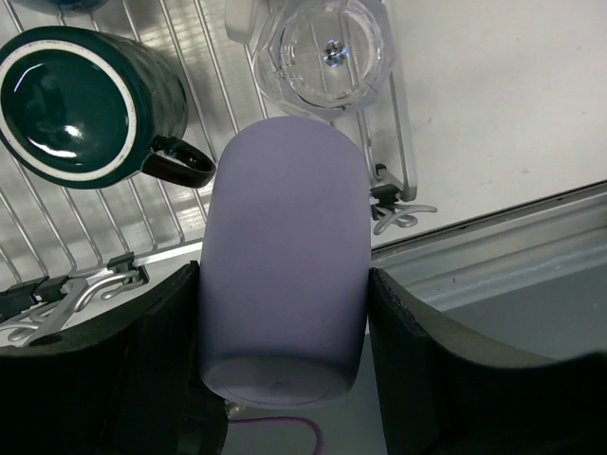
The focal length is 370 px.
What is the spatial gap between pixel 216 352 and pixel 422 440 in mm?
64

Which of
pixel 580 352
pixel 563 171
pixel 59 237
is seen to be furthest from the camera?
pixel 580 352

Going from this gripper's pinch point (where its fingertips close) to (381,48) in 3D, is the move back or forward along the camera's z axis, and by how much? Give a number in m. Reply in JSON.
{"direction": "forward", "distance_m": 0.043}

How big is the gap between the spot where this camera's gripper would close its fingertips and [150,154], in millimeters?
113

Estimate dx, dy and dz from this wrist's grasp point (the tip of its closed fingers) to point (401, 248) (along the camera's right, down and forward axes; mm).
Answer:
(110, 2, 238)

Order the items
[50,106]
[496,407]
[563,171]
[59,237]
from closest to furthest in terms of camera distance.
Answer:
[496,407] < [50,106] < [59,237] < [563,171]

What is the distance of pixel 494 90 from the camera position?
33.8cm

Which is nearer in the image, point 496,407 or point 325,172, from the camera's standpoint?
point 496,407

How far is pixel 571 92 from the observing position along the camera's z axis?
34.7cm

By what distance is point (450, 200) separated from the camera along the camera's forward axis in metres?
0.38

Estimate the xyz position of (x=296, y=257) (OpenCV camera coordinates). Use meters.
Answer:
(-0.002, 0.009, 0.122)

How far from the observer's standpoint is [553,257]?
41.4cm

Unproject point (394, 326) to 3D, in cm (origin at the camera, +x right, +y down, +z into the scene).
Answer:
(2.6, 2.7, 10.4)

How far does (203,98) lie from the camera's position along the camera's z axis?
1.030 feet

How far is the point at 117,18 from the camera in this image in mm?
285

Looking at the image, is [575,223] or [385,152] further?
[575,223]

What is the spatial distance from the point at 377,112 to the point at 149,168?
21.2cm

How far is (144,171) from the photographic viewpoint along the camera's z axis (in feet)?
0.68

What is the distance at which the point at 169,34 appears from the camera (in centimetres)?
29.4

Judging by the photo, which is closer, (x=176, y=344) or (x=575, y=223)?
(x=176, y=344)

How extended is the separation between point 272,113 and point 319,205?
0.21 meters

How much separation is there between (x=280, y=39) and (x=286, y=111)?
0.14 meters

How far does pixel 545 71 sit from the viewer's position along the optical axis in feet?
1.10

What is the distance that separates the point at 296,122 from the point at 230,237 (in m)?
0.06

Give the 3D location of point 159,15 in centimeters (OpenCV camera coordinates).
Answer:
(-11.2, -16.8, 28.8)

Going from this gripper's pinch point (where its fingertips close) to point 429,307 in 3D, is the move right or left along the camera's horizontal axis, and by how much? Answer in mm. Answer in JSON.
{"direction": "right", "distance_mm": 41}

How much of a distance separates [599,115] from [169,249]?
16.55 inches
